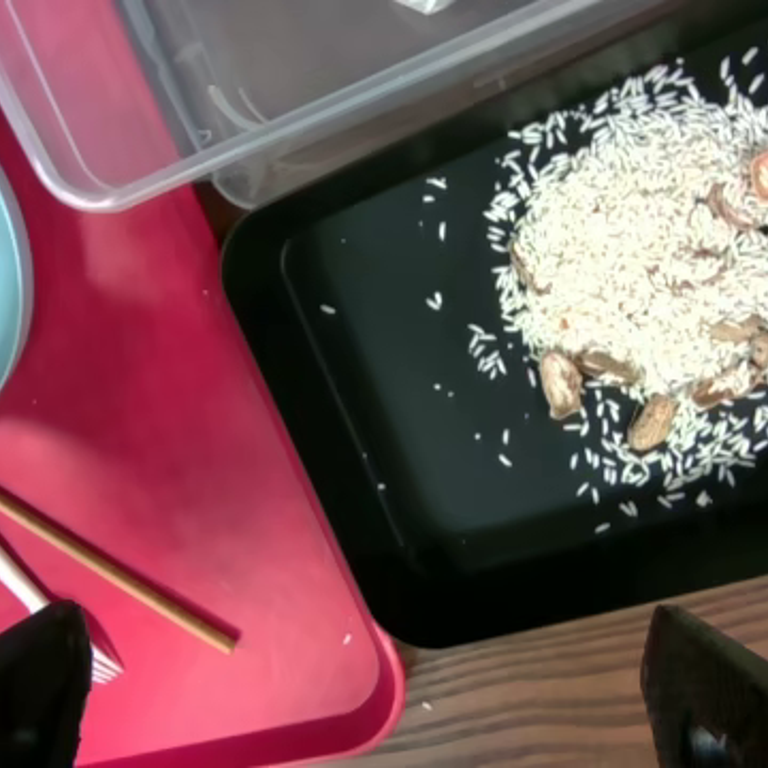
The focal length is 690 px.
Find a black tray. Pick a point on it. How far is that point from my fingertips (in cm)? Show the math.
Where the fingertips would meet: at (363, 637), depth: about 9.5 cm
Black tray: at (483, 562), depth: about 30.3 cm
Ahead = object depth - fingertip depth = 30.3 - 9.5 = 20.8 cm
Right of the fingertips: about 5.2 cm
Down from the fingertips: about 4.4 cm
Straight-line distance = sqrt(ahead^2 + right^2 + down^2) = sqrt(20.8^2 + 5.2^2 + 4.4^2) = 21.9 cm
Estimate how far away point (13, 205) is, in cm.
29.5
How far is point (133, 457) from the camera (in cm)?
33.0
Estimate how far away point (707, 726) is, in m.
0.078
